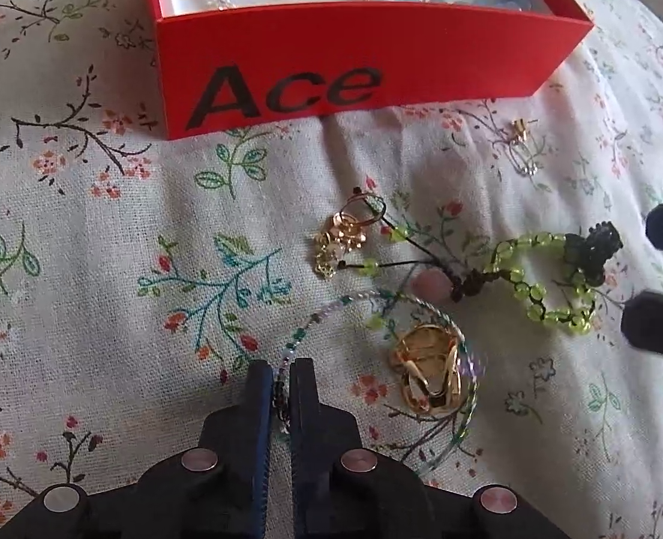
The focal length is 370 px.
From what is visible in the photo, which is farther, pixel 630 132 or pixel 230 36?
pixel 630 132

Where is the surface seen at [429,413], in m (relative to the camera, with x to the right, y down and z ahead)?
(0.032, 0.046, 0.135)

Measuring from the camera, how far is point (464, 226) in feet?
0.524

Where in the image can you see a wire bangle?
(405, 303)

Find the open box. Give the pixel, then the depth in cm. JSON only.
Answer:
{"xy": [345, 75], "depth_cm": 14.3}

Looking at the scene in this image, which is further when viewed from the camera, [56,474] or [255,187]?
[255,187]

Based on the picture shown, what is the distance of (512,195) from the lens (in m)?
0.168

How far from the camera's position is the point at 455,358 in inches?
5.56

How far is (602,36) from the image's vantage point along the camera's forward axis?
26.3 centimetres

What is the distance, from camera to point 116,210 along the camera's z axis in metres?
0.127

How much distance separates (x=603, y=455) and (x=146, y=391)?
160mm

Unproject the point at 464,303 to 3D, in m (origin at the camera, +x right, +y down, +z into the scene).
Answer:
(0.047, 0.012, 0.151)

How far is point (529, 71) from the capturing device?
0.573ft

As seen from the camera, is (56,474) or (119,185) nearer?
(56,474)

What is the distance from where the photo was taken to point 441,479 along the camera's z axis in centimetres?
12.5

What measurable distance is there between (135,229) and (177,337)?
0.122 feet

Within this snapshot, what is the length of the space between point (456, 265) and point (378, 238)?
31 mm

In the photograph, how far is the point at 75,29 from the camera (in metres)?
0.141

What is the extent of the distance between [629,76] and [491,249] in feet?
0.779
